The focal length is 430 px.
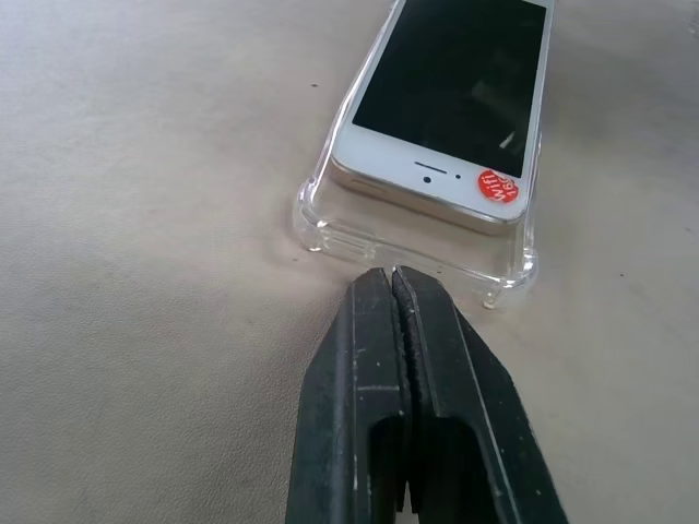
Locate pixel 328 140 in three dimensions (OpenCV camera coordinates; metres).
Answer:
(-0.006, -0.037, 0.128)

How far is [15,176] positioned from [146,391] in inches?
3.12

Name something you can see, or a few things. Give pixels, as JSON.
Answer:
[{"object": "clear plastic phone case", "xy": [329, 217]}]

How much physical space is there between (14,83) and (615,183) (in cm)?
19.2

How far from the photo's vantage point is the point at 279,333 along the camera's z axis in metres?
0.10

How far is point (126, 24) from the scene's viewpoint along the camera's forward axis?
0.15 m

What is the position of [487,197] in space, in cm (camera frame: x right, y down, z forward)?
(3.6, -1.7, 11.2)

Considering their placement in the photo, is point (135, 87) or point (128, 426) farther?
point (135, 87)

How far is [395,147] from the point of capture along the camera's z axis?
0.12m

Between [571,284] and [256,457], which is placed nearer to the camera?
[256,457]

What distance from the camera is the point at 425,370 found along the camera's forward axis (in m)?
0.06

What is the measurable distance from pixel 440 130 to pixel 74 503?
0.394ft

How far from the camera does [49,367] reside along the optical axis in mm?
88

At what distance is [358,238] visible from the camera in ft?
0.39

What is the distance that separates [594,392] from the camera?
0.336 feet

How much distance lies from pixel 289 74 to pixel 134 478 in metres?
0.12

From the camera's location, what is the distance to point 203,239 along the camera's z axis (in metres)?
0.12

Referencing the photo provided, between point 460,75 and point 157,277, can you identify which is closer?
point 157,277
